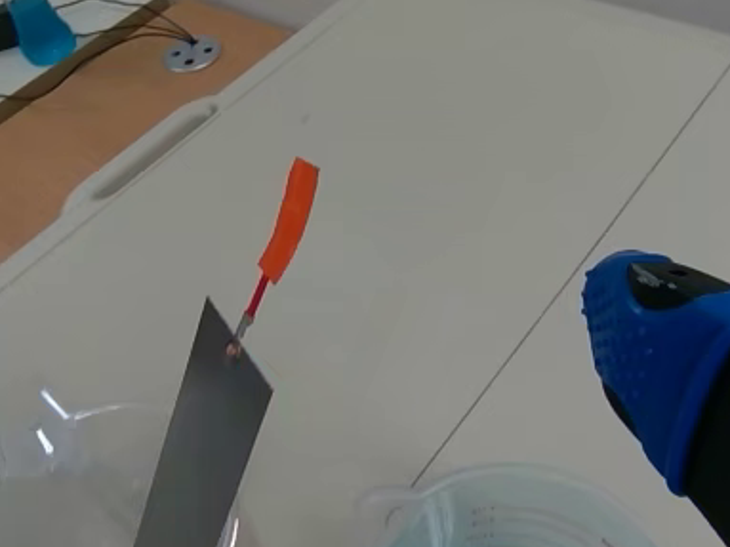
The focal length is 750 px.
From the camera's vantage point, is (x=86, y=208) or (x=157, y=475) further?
(x=86, y=208)

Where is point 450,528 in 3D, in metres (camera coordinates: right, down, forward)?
(0.027, 0.081, 0.239)

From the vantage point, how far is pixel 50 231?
0.432 m

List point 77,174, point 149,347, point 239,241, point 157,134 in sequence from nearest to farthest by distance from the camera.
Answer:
point 149,347 < point 239,241 < point 157,134 < point 77,174

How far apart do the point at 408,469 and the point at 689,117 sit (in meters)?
0.264

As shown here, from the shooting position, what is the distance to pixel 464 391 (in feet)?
1.100

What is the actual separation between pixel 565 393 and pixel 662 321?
9.47 inches

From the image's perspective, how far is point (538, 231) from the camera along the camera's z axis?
38.8cm

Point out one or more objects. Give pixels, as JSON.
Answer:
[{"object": "handle", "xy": [286, 227]}]

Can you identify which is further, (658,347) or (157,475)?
(157,475)

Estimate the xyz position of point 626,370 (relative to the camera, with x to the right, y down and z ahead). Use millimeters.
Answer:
(37, 14, 105)

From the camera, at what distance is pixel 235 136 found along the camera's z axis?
469mm

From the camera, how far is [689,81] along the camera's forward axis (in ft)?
1.460

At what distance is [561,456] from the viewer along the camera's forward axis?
0.310m

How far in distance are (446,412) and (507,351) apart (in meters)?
0.042

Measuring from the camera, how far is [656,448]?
0.328 ft

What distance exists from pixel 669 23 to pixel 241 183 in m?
0.296

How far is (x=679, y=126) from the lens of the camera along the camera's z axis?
421 millimetres
